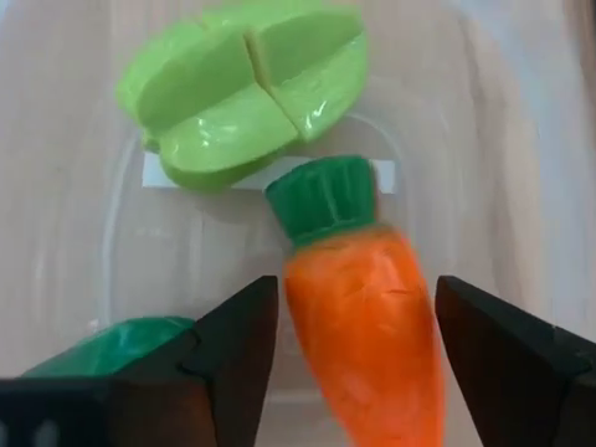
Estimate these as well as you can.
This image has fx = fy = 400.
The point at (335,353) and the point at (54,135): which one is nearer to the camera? Closer: the point at (335,353)
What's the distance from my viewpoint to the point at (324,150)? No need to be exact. Estimated at 15 centimetres.
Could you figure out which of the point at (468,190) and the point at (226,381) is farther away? The point at (468,190) is more distant.
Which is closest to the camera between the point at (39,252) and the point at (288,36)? The point at (288,36) is nearer.
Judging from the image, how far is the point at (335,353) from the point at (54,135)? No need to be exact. Approximately 12 centimetres.
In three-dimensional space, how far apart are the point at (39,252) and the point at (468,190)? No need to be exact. Looks like 15 centimetres.
